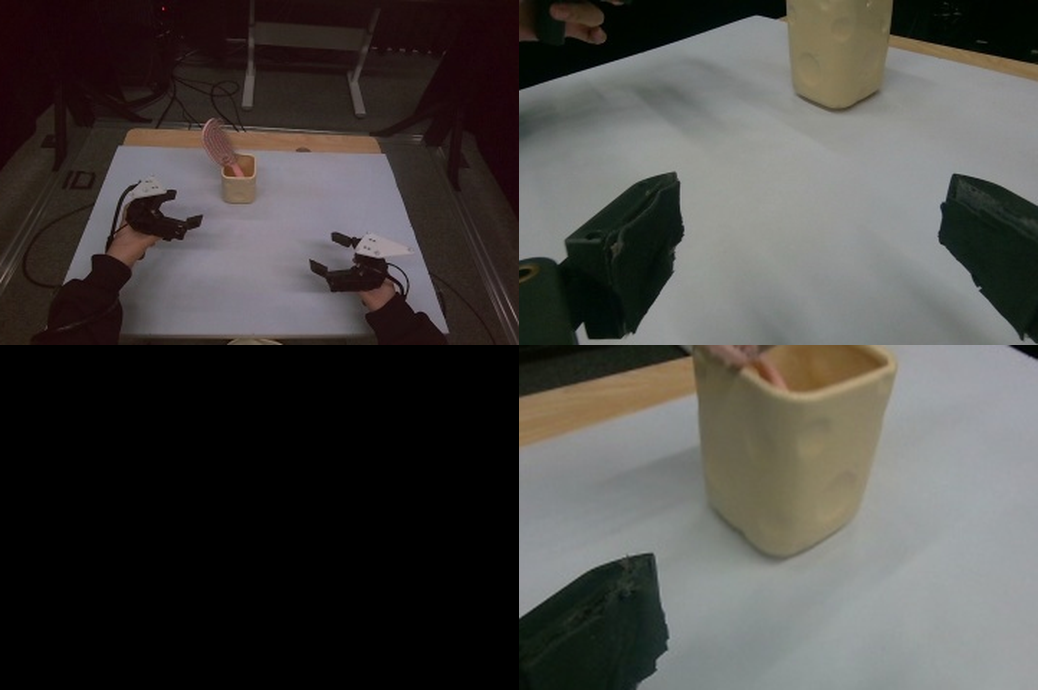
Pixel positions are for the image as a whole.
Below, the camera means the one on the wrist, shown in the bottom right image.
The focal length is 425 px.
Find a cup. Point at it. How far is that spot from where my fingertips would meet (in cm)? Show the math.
Where the fingertips would meet: at (866, 583), depth ≈ 11.4 cm
Cup: at (794, 447), depth ≈ 19.3 cm
Ahead = object depth − fingertip depth = 19.3 − 11.4 = 7.9 cm
Right of the fingertips ≈ -2.6 cm
Down from the fingertips ≈ -5.7 cm
Distance = √(ahead² + right² + down²) = √(7.9² + (-2.6)² + (-5.7)²) = 10.1 cm
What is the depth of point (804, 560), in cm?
26.5
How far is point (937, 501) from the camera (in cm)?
32.2
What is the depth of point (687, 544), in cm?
25.8
